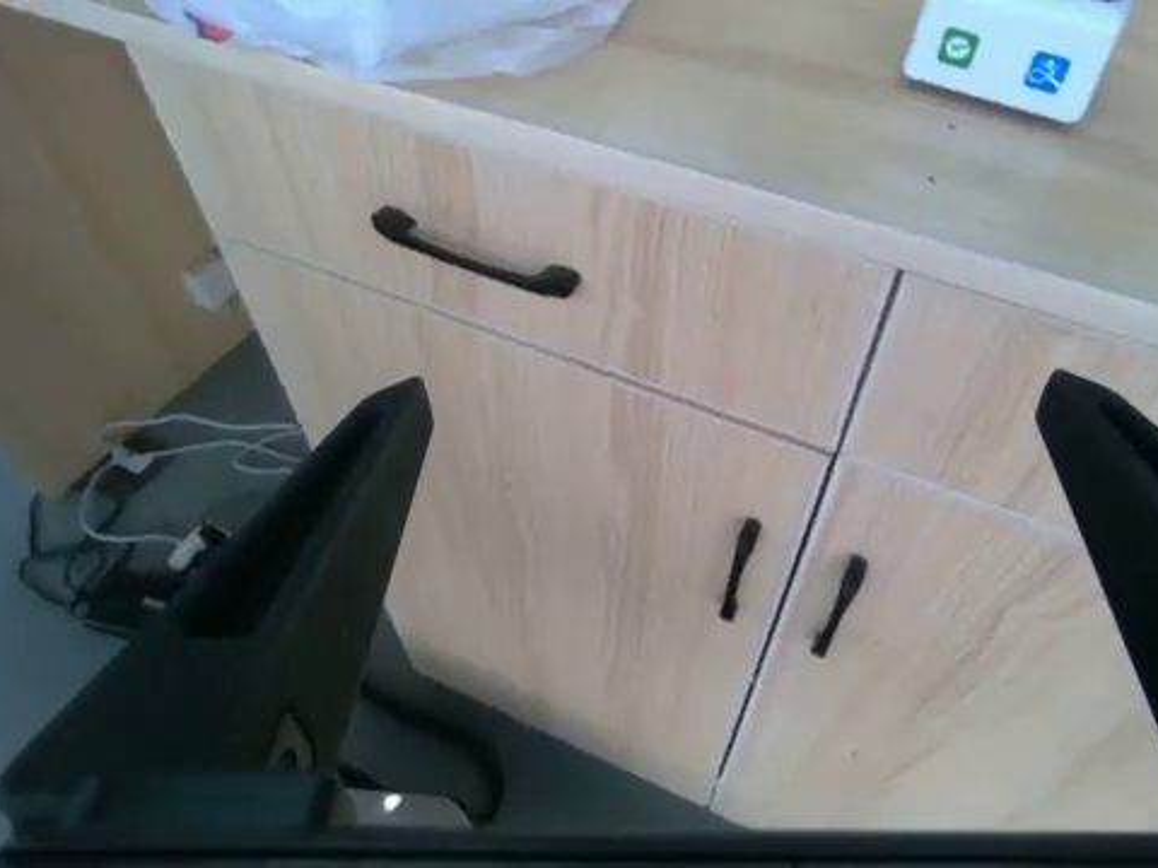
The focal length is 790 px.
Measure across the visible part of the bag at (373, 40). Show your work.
Real size: about 18.2 cm
Opposite edges: (213, 40), (604, 40)
Size in pixels = 604 - 213 = 391 px
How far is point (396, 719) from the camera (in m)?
1.11
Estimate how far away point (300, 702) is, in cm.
7.8
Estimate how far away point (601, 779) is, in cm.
107.0
